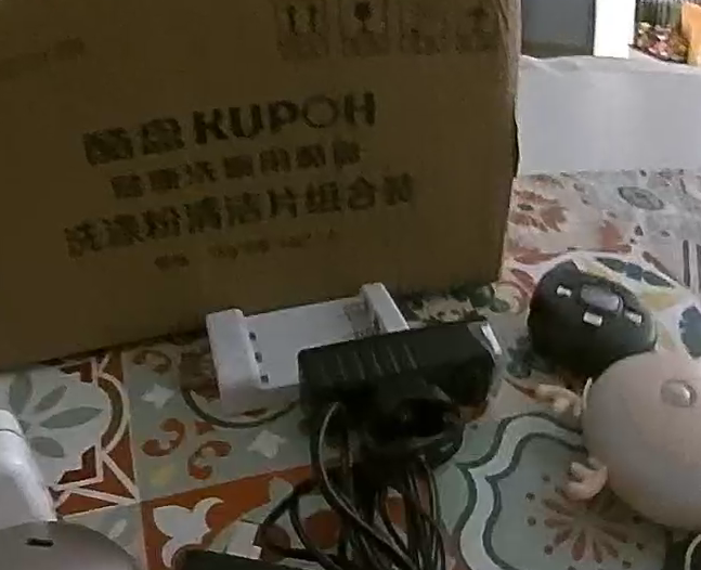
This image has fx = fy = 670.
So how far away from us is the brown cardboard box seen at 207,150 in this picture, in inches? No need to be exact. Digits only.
9
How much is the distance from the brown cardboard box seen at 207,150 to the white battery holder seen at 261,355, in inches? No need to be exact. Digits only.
3
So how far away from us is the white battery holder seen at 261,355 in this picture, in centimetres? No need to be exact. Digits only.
25
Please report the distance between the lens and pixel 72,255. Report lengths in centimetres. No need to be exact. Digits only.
23
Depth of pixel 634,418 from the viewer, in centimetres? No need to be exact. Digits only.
20
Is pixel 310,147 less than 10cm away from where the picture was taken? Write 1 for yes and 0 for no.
0
